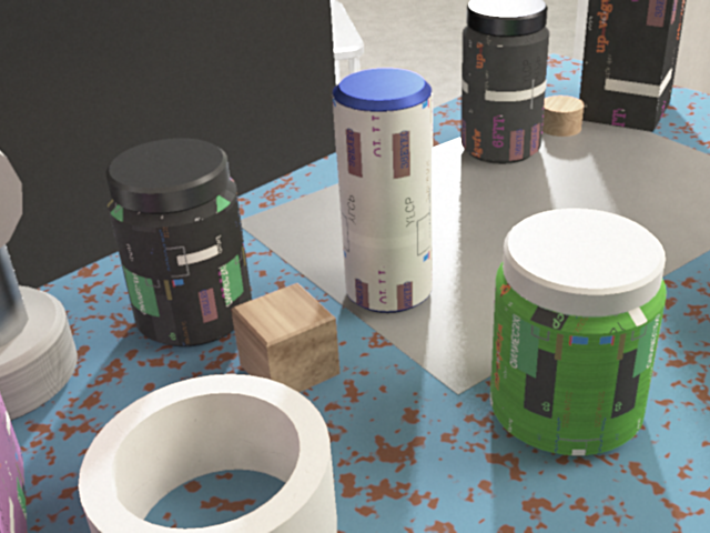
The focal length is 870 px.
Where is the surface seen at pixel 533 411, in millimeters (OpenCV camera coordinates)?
(82, 67, 396)

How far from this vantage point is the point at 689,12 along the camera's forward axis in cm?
195.4

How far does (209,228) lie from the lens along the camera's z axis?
45.6cm

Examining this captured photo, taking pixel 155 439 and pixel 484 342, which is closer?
pixel 155 439

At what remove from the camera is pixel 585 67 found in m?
0.703

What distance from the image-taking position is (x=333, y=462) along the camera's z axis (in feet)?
1.360

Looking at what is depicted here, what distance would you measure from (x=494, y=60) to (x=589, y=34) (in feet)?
0.390

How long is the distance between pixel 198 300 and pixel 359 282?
9.3cm

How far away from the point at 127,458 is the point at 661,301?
24.1 centimetres

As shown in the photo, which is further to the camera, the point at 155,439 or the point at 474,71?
the point at 474,71

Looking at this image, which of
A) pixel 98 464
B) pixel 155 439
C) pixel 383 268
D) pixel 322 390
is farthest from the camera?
pixel 383 268

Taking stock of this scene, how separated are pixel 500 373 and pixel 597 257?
2.91 inches

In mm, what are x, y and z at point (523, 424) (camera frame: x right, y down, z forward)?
(79, 75, 405)

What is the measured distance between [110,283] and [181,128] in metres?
0.488

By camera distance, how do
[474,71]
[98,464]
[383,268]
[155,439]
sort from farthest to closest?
[474,71], [383,268], [155,439], [98,464]

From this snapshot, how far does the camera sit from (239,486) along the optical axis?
15.96 inches

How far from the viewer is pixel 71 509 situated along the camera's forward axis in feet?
1.313

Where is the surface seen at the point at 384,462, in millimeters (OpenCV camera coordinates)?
(14, 93, 413)

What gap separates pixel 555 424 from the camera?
39.4cm

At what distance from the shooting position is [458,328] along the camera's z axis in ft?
1.629

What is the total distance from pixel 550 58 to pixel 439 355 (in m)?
0.486

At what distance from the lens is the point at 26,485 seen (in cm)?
41.4

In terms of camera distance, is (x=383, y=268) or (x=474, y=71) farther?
(x=474, y=71)
